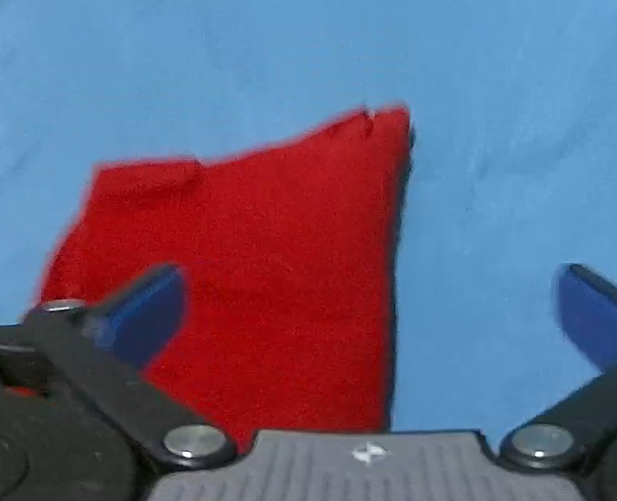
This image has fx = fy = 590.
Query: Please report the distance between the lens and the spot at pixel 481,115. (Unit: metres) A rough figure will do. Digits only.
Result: 0.40
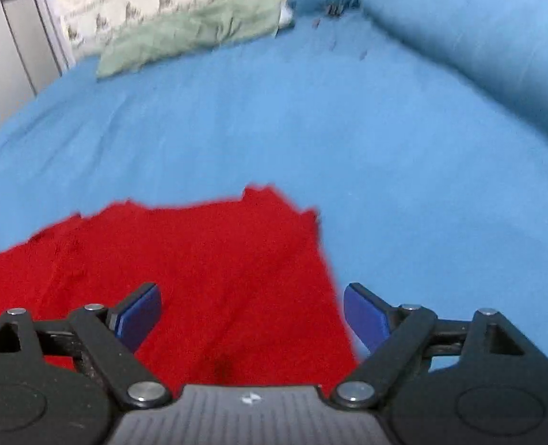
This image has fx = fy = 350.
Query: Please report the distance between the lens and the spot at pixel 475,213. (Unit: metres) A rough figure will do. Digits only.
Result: 0.25
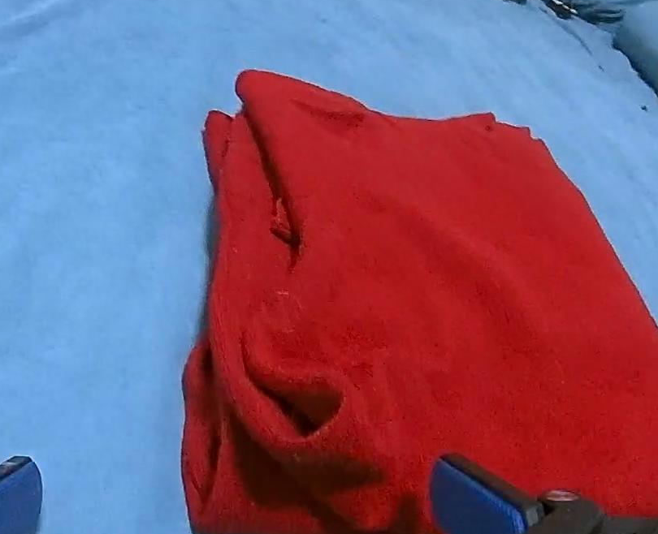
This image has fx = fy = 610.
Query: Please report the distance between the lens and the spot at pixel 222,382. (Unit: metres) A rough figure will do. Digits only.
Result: 0.17
